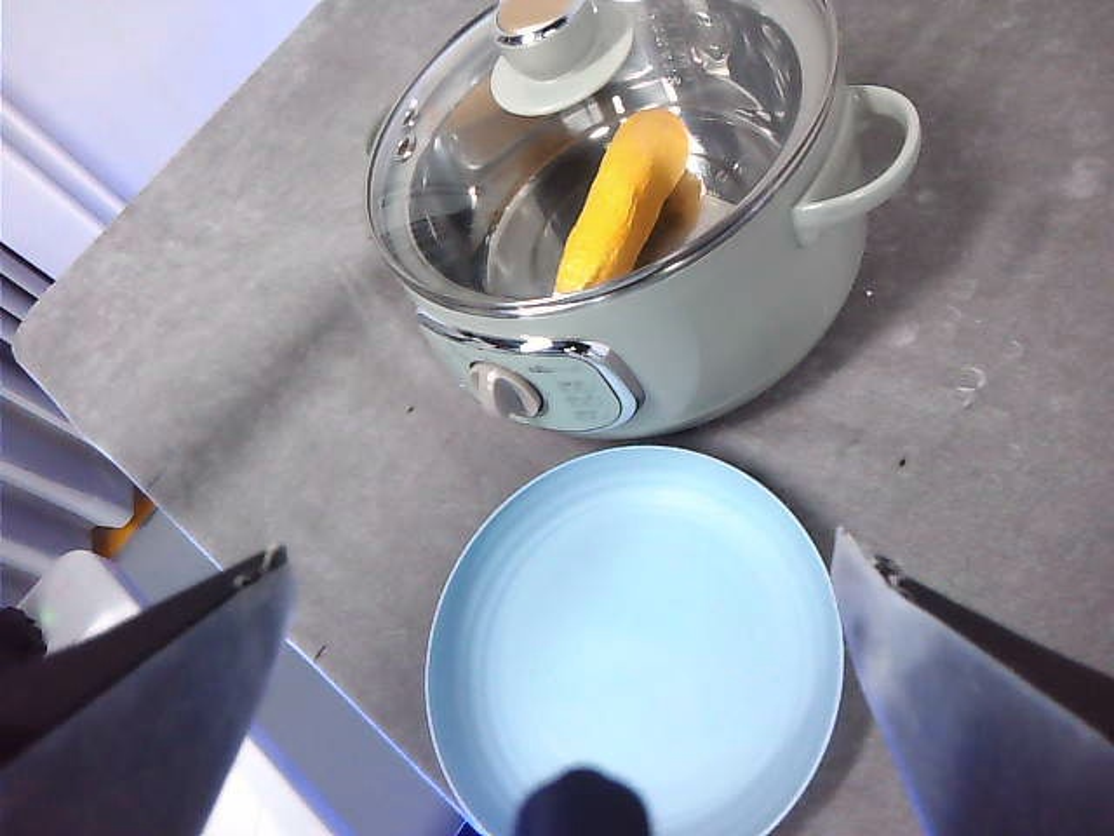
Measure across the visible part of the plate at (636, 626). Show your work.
Actual span ~ 16.2 cm
Opposite edges: (634, 446), (634, 789)
Span in pixels = 789 - 446 = 343 px
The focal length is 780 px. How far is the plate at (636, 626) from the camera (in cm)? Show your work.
Depth = focal length * actual span / span in pixels = 780 * 16.2 / 343 = 36.8 cm
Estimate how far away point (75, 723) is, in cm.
7.8
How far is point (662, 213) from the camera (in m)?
0.45
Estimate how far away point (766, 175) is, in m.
0.32
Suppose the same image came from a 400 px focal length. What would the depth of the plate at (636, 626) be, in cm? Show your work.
Depth = focal length * actual span / span in pixels = 400 * 16.2 / 343 = 18.9 cm
